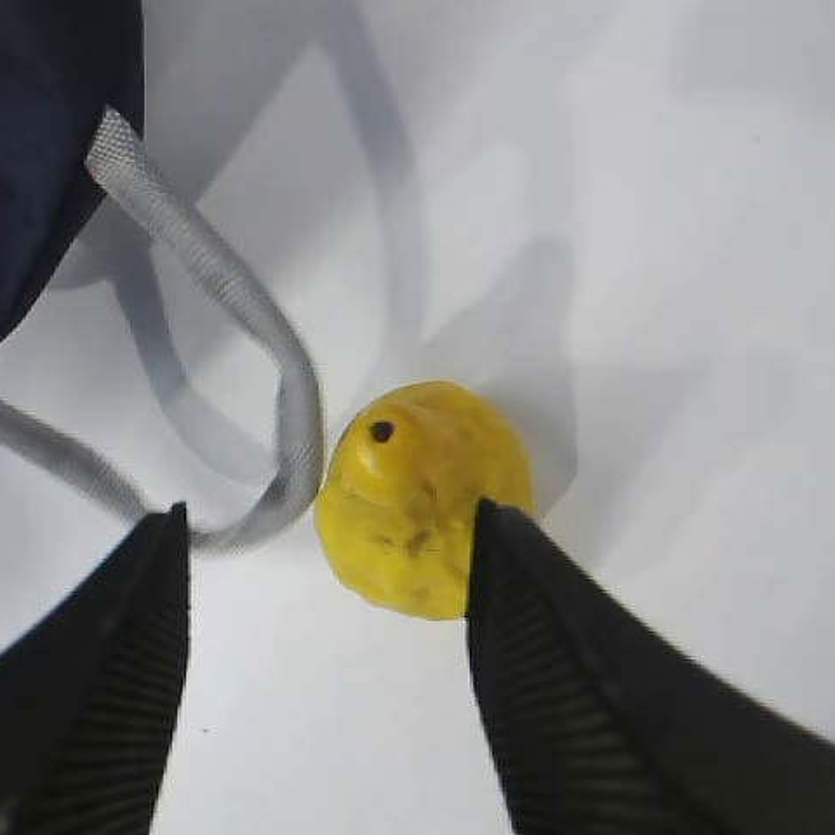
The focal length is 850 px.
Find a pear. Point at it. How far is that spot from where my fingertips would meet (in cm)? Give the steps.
Where the fingertips would meet: at (324, 564), depth ≈ 12.1 cm
Pear: at (425, 496), depth ≈ 24.3 cm
Ahead = object depth − fingertip depth = 24.3 − 12.1 = 12.2 cm
Right of the fingertips ≈ 2.8 cm
Down from the fingertips ≈ 0.6 cm
Distance = √(ahead² + right² + down²) = √(12.2² + 2.8² + 0.6²) = 12.5 cm
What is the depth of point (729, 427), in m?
0.278
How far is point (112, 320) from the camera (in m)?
0.388
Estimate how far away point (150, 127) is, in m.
0.393
